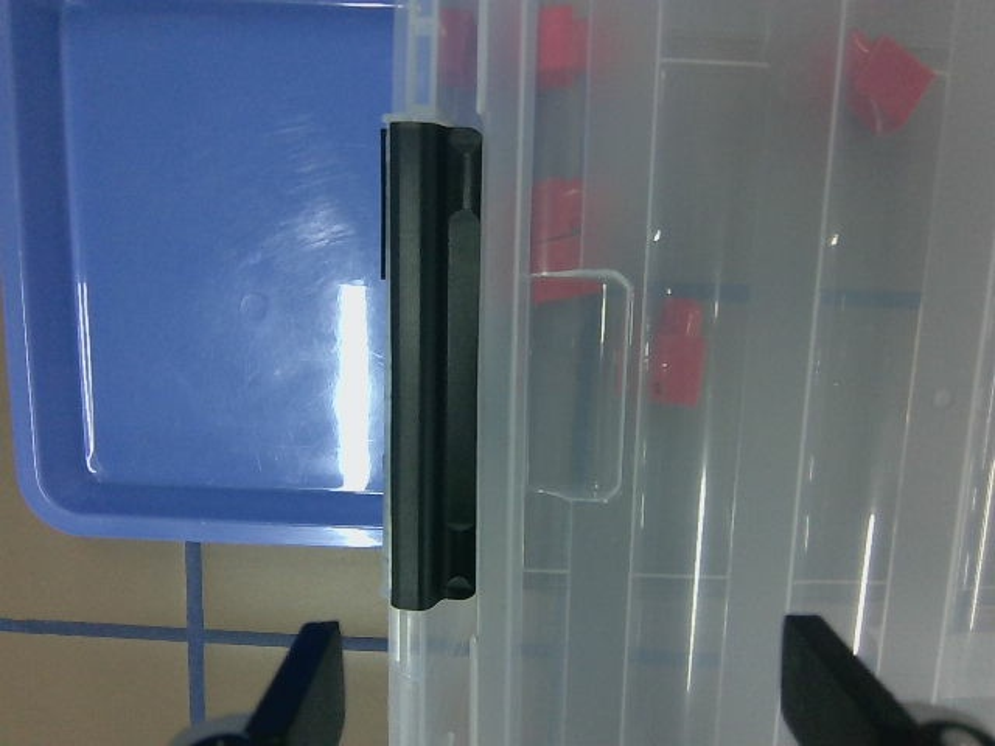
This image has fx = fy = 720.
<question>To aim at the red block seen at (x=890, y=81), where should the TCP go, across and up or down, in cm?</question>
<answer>To point right at the red block seen at (x=890, y=81), I need to shift 19.2 cm to the right and 18.8 cm up.</answer>
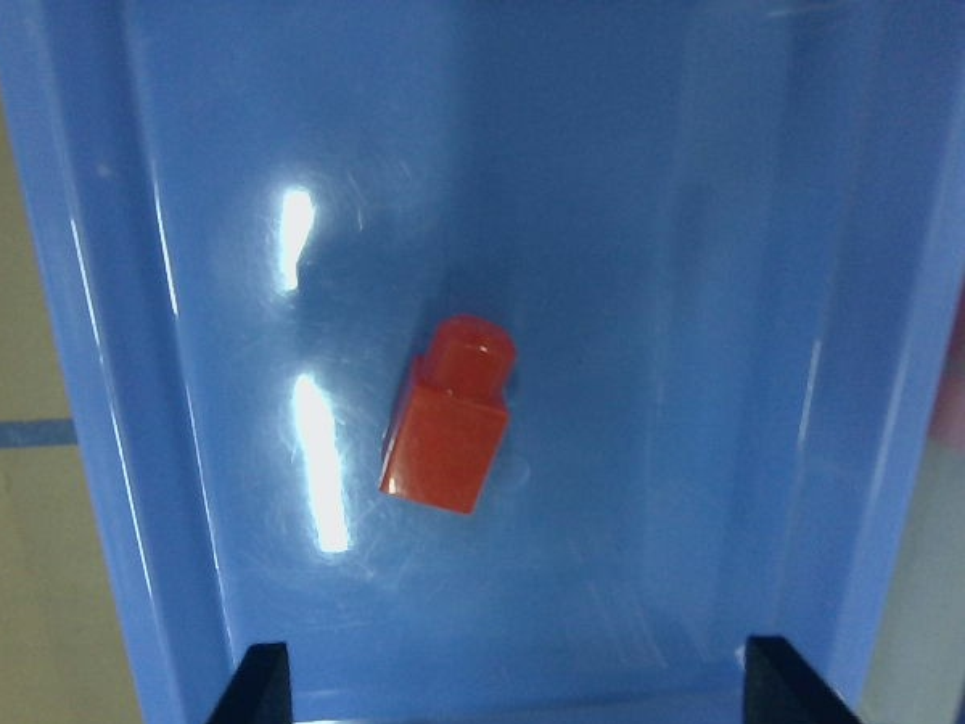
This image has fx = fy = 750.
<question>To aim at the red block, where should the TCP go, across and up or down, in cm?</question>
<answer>To point right at the red block, I need to shift 1.3 cm to the left and 4.3 cm up.</answer>
